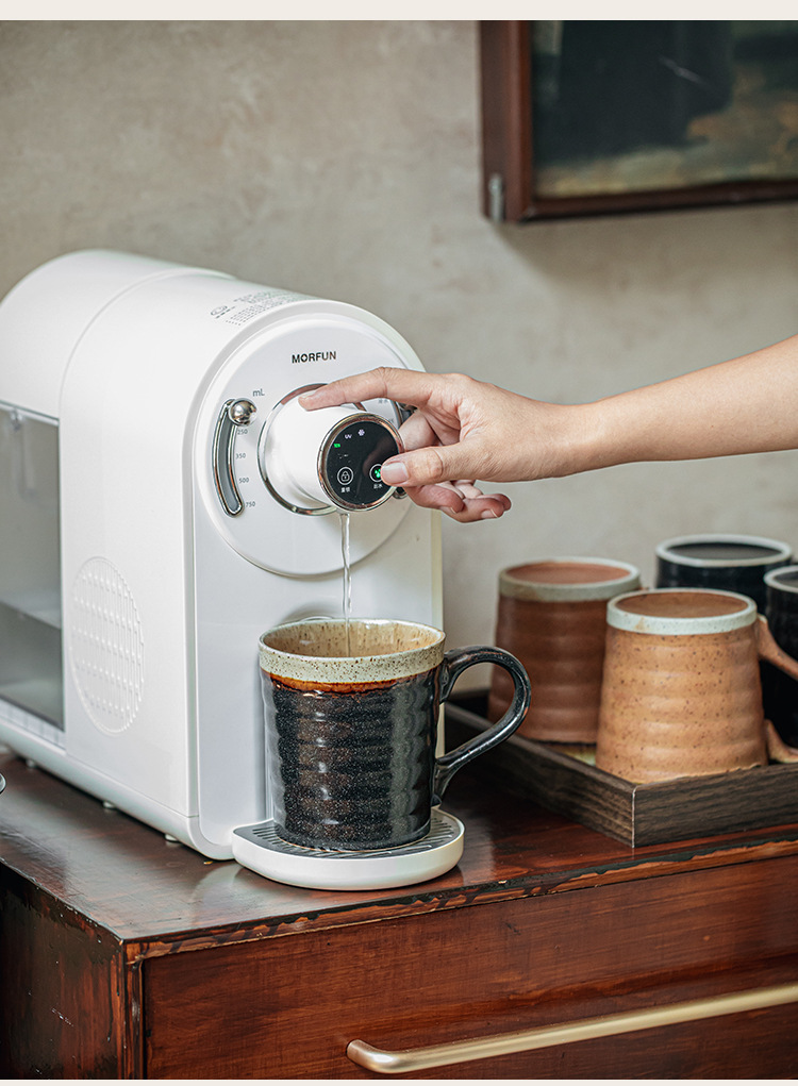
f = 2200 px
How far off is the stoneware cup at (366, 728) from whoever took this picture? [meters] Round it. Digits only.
1.04
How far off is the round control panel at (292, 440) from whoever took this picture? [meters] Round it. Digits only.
1.06
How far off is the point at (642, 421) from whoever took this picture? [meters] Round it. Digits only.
1.10
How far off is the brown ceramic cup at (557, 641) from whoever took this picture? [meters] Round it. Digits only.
1.24
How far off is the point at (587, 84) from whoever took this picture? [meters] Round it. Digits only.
1.47
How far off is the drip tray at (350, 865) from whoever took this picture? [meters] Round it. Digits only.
1.05
